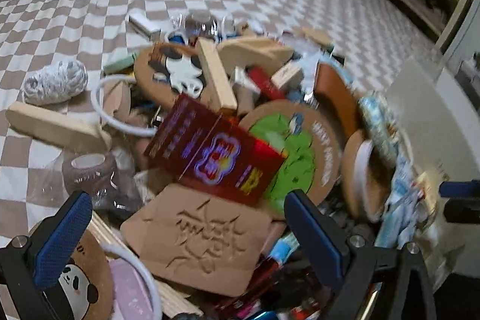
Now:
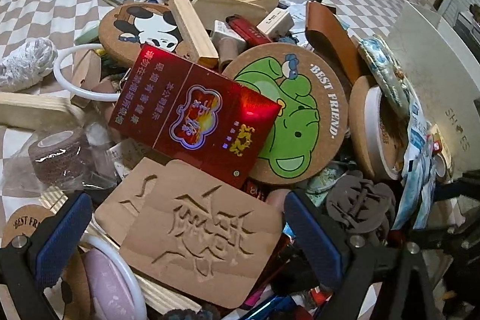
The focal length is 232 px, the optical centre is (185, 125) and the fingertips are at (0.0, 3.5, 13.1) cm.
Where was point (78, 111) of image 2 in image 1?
[107, 136]
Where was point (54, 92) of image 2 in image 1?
[83, 113]
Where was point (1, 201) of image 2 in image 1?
[25, 207]
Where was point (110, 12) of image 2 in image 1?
[144, 50]
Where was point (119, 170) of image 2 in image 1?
[143, 194]
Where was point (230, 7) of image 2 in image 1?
[250, 55]
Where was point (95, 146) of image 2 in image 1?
[122, 170]
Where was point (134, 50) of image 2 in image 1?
[165, 92]
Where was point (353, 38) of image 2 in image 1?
[356, 91]
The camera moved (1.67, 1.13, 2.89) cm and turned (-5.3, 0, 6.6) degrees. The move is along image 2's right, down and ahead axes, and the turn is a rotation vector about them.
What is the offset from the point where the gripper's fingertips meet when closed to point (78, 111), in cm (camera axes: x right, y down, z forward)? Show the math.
Same point in image 1: (107, 136)
Lens distortion: too large to triangulate
Depth ≈ 17.1 cm
Right of the camera ≈ -8.6 cm
Down from the camera ≈ -1.2 cm
Offset = (right, down, depth) - fingertips = (-8.6, -1.2, 17.1) - (0.0, 3.5, 13.1) = (-8.6, -4.7, 4.0) cm
Between the fingers? no
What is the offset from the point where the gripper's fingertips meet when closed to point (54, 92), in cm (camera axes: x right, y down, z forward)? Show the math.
Same point in image 1: (83, 113)
Lens distortion: too large to triangulate
Depth ≈ 20.6 cm
Right of the camera ≈ -13.3 cm
Down from the camera ≈ -3.4 cm
Offset = (right, down, depth) - fingertips = (-13.3, -3.4, 20.6) - (0.0, 3.5, 13.1) = (-13.3, -6.9, 7.5) cm
Between the fingers? no
